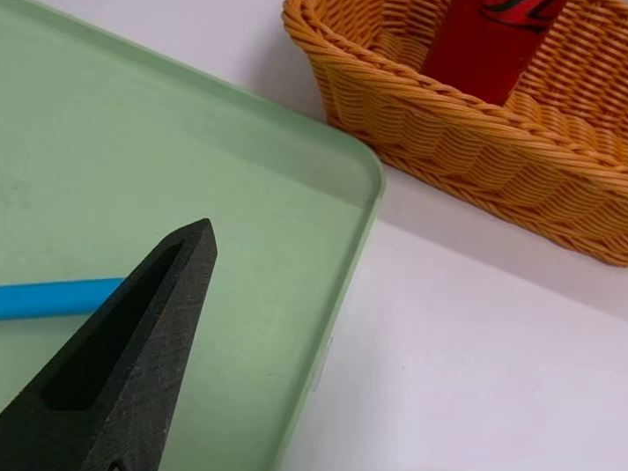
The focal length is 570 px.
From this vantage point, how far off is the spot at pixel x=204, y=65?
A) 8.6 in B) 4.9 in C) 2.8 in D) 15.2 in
D
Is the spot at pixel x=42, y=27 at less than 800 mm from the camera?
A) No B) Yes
B
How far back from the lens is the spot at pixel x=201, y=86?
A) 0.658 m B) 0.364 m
B
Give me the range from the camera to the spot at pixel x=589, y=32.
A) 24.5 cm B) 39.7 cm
B
